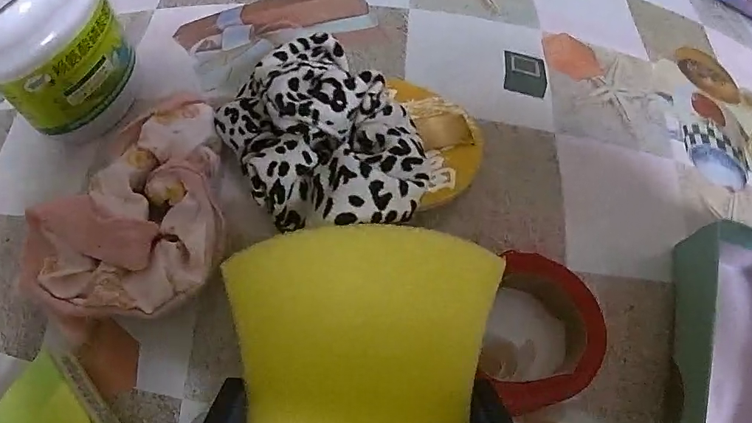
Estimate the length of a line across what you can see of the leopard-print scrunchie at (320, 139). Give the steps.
True span ≈ 5.2 cm
Opposite edges: (250, 184), (397, 103)
Apparent span = √((397 − 250)² + (184 − 103)²) = 168 px
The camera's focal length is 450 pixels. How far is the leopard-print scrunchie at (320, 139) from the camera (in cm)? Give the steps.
Depth = focal length × true span ÷ apparent span = 450 × 5.2 ÷ 168 = 13.9 cm
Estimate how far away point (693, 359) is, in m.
0.127
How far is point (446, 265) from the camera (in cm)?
10.5
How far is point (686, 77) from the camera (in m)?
0.186
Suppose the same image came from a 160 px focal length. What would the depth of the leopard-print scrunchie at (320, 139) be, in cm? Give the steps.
Depth = focal length × true span ÷ apparent span = 160 × 5.2 ÷ 168 = 5.0 cm
